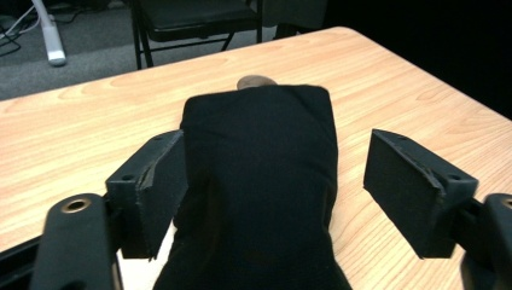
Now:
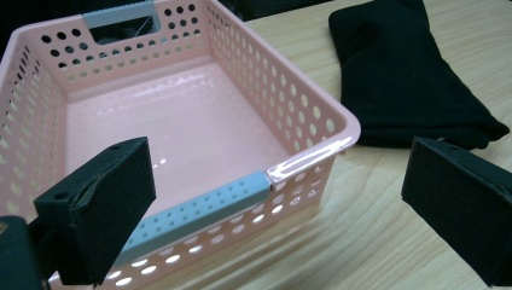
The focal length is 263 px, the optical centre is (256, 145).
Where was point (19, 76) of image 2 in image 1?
out of view
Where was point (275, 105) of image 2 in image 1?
out of view
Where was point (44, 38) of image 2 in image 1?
out of view
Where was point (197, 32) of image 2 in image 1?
out of view
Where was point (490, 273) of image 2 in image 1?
on the gripper
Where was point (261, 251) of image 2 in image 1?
out of view
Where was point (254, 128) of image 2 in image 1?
out of view
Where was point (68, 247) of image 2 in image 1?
on the gripper
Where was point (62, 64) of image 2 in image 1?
out of view
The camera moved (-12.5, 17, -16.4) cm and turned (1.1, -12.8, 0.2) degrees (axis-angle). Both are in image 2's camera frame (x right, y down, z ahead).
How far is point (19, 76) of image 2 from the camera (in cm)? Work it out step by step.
Same point in image 1: out of view, so can't triangulate
Depth ≈ 23.4 cm
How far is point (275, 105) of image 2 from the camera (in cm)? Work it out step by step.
Same point in image 1: out of view, so can't triangulate
Depth ≈ 23.6 cm
